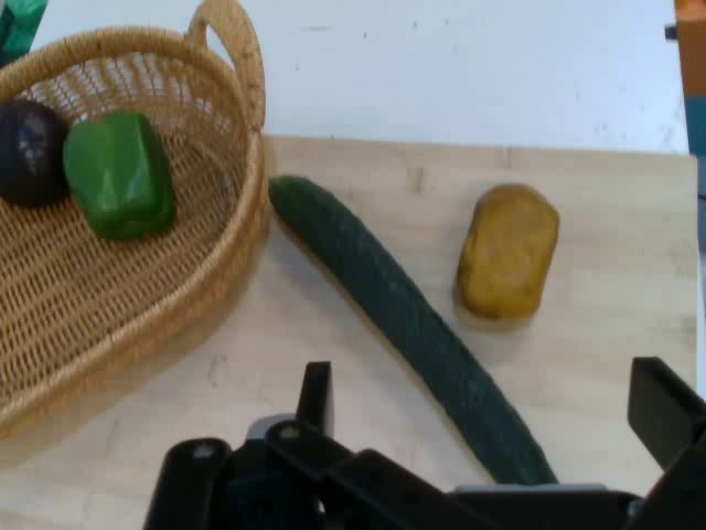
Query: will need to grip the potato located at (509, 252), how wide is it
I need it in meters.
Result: About 0.053 m
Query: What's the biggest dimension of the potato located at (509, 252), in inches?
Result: About 3.6 in
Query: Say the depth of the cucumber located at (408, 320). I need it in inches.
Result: About 16.6 in
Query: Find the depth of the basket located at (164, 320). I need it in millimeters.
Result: About 429 mm
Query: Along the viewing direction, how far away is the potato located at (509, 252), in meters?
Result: About 0.412 m
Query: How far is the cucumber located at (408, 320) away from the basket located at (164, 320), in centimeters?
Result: About 15.6 cm
